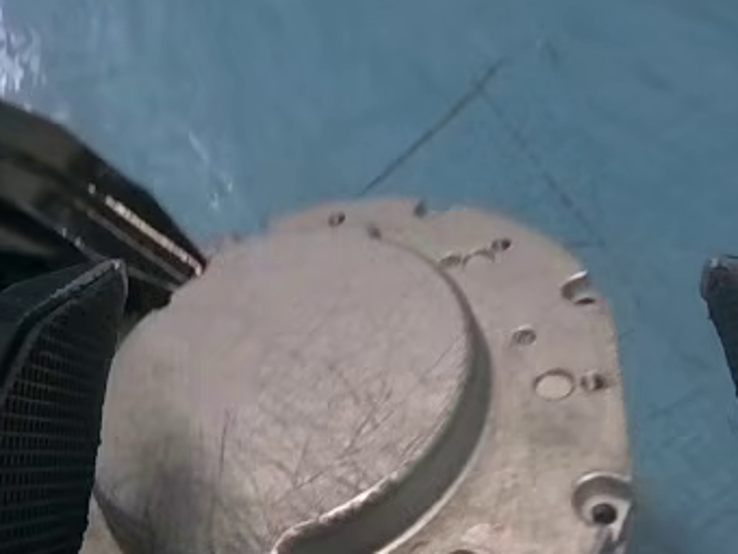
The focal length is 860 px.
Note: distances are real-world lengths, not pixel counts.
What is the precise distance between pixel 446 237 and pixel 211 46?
13.3 cm

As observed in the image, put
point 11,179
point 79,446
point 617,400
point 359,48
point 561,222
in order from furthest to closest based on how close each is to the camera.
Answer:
point 359,48
point 561,222
point 11,179
point 617,400
point 79,446

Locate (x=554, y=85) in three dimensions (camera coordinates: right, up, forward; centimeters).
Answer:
(4.8, 5.0, 22.2)

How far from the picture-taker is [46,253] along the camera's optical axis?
0.422ft

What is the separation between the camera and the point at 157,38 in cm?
24.2

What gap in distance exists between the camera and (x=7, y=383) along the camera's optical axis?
71 millimetres

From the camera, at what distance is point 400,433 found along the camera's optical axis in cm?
10.3

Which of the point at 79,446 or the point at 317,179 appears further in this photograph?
the point at 317,179

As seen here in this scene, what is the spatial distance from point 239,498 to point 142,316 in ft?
0.14

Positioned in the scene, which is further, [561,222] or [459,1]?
[459,1]

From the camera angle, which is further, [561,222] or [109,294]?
[561,222]

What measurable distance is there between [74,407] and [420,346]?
0.04 metres

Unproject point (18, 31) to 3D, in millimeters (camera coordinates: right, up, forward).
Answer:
(-106, 74, 247)

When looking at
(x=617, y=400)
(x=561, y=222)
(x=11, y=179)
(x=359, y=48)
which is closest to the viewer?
(x=617, y=400)

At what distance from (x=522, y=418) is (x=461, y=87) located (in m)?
0.13

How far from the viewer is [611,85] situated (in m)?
0.22

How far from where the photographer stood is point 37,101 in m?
0.23

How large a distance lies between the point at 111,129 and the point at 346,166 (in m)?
0.06

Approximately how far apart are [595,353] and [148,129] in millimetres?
144

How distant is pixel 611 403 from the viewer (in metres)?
0.11

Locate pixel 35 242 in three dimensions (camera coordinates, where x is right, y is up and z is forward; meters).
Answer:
(-0.051, 0.005, 0.129)

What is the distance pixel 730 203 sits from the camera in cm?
19.5

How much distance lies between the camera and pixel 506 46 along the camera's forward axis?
232 mm
